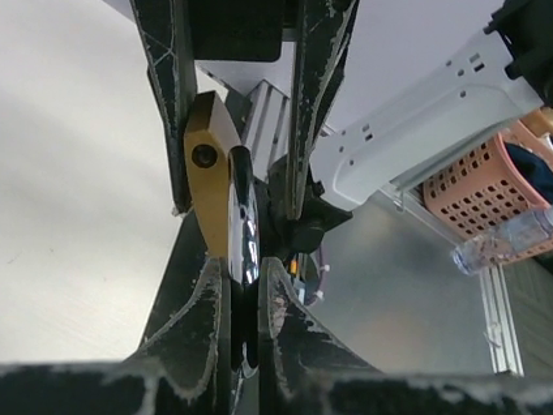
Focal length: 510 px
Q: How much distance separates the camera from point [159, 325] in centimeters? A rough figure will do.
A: 49 centimeters.
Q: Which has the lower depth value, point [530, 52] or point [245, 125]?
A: Point [530, 52].
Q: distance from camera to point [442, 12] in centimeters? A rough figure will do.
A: 69 centimeters.
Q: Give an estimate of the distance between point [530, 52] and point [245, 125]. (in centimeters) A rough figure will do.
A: 43 centimeters.
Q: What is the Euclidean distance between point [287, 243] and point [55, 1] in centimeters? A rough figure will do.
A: 41 centimeters.
